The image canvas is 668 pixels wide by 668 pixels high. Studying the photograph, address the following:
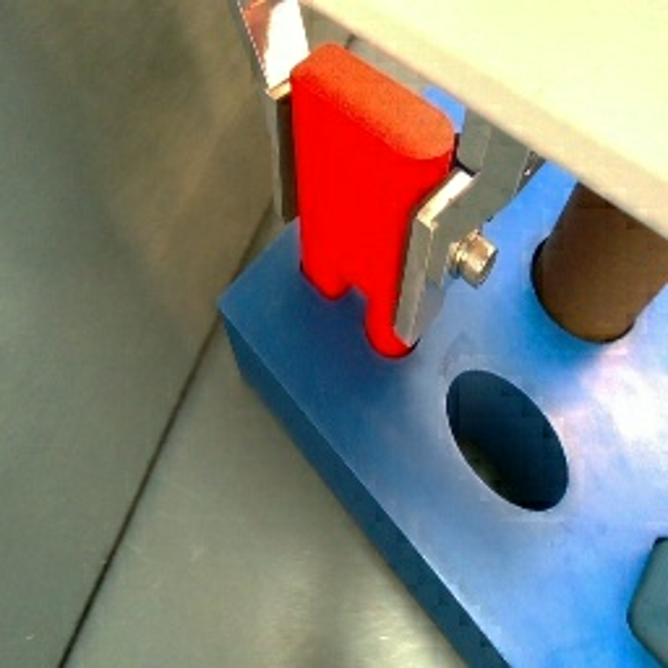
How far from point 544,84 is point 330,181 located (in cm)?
7.5

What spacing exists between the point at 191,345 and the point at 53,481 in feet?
0.237

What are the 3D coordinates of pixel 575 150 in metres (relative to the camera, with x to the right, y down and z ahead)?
(0.037, -0.021, 0.061)

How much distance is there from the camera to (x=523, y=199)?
18.5cm

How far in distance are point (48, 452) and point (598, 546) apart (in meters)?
0.196

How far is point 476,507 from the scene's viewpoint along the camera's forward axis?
131mm

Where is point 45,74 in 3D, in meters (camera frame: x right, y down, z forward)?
(-0.117, -0.082, 0.168)

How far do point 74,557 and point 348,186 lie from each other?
15.3cm

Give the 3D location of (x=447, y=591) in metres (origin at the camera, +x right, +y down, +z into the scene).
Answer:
(0.037, 0.059, 0.124)

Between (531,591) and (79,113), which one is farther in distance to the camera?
(79,113)

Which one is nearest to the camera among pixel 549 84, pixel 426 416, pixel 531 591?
pixel 549 84

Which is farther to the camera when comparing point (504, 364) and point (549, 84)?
point (504, 364)

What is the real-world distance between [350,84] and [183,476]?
0.147 metres

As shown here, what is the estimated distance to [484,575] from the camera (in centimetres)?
12.2

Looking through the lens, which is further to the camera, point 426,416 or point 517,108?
point 426,416

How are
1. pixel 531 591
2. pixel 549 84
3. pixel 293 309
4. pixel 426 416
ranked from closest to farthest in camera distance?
pixel 549 84 < pixel 531 591 < pixel 426 416 < pixel 293 309

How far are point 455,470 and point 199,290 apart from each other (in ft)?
0.461

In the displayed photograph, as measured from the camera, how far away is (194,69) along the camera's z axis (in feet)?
0.711

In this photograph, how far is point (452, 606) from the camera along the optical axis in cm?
12.9

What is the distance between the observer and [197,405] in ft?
0.672

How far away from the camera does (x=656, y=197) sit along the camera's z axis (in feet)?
0.185

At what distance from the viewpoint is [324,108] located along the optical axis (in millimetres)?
116

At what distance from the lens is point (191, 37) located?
8.55 inches
